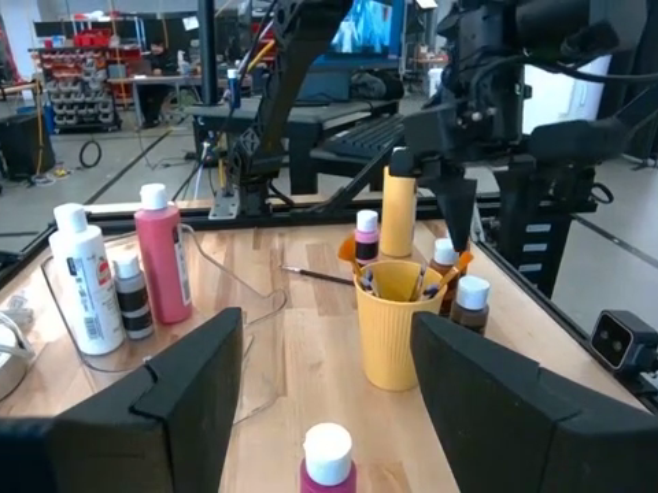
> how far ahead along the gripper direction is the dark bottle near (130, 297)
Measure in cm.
36.0 centimetres.
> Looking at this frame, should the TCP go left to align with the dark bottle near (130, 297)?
Yes.
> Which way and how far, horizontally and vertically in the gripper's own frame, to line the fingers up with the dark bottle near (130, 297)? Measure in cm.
19.0 centimetres to the left, 16.8 centimetres down.
